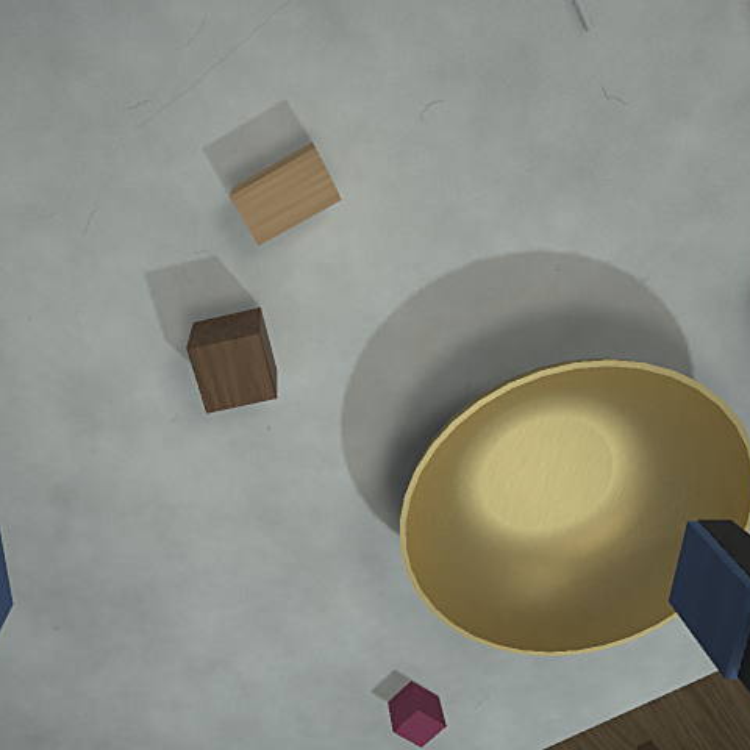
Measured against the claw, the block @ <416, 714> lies right.
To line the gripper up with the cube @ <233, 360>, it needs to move 3.0 centimeters to the left.
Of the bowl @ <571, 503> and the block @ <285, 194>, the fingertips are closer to the block.
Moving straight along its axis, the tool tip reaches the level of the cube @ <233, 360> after 23.5 centimeters.
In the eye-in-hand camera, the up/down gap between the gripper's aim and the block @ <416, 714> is 30.4 centimeters down.
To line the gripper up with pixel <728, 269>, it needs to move 21.5 centimeters to the right.
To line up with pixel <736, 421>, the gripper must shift right.
